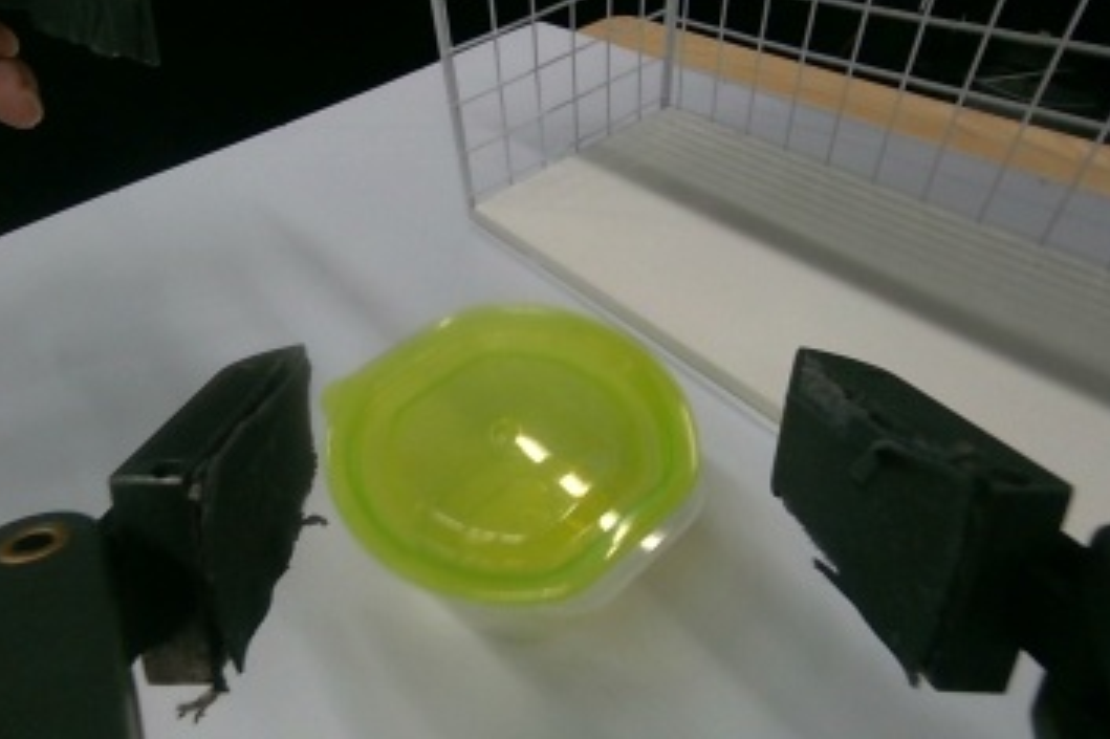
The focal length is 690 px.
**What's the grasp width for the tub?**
0.099 m

